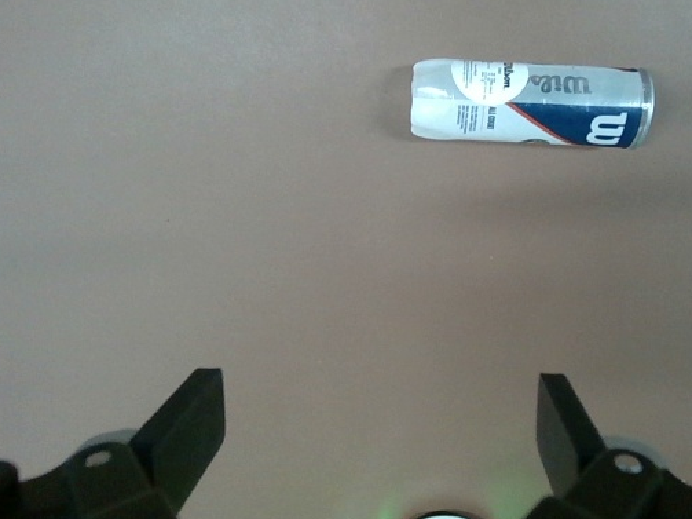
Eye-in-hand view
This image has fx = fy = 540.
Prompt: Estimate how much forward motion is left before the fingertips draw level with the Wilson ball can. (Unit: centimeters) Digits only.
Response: 31.9

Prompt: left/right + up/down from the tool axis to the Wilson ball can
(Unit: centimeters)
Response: 11.2 right, 12.2 up

